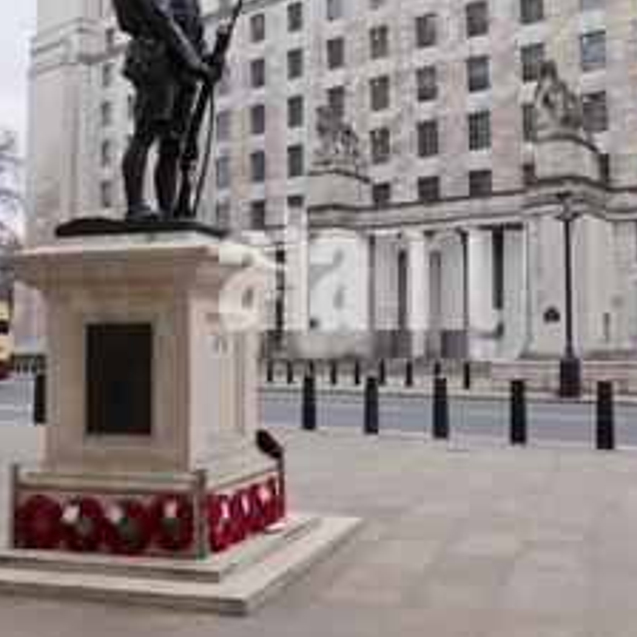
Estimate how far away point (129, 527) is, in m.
5.129
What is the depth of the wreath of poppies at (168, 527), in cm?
507.0
